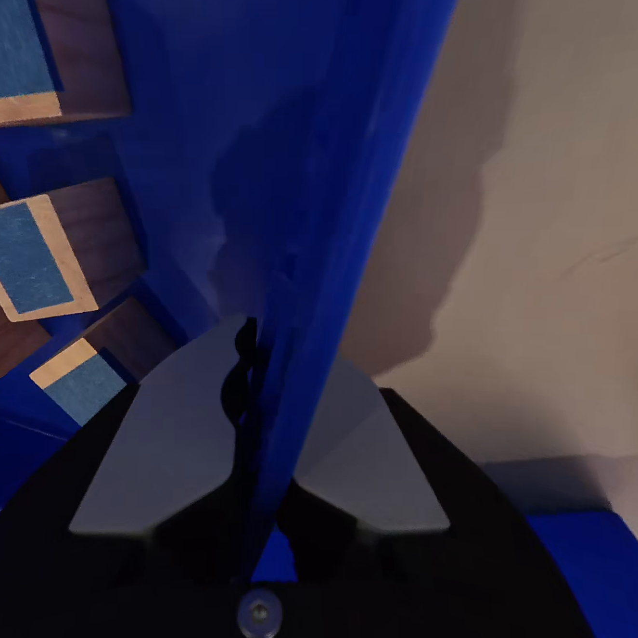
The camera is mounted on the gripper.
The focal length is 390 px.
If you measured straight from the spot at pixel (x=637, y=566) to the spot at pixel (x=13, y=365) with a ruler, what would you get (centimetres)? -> The Euclidean distance from the spot at pixel (x=637, y=566) to the spot at pixel (x=13, y=365) measures 29.6cm.
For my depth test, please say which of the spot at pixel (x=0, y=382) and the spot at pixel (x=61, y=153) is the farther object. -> Of the pair the spot at pixel (x=0, y=382) and the spot at pixel (x=61, y=153), the one farther out is the spot at pixel (x=0, y=382).
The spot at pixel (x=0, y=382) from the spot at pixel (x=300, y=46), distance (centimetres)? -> The spot at pixel (x=0, y=382) and the spot at pixel (x=300, y=46) are 21.8cm apart.
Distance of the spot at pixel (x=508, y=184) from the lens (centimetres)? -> From the look of it, the spot at pixel (x=508, y=184) is 16.0cm from the camera.
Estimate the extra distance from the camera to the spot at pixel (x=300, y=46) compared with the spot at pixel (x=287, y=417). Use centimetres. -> From the viewpoint, the spot at pixel (x=300, y=46) is farther than the spot at pixel (x=287, y=417) by approximately 4.9cm.
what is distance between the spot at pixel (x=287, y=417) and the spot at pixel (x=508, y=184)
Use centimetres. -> The Euclidean distance from the spot at pixel (x=287, y=417) to the spot at pixel (x=508, y=184) measures 13.6cm.
